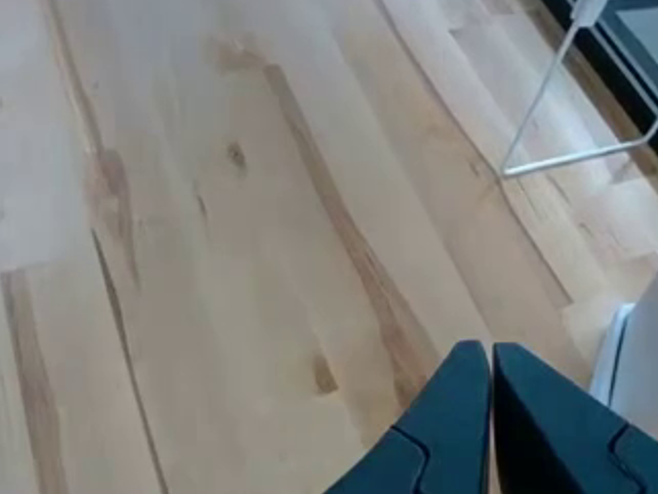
Measured from the camera, pixel column 398, row 341 sits behind pixel column 466, row 447 by 27.6 cm.
Measured from the camera, pixel column 158, row 72 sits behind pixel column 460, row 306 by 7.5 cm.
Measured from the camera, pixel column 64, row 54 sits behind pixel column 497, row 398 by 34.5 cm.
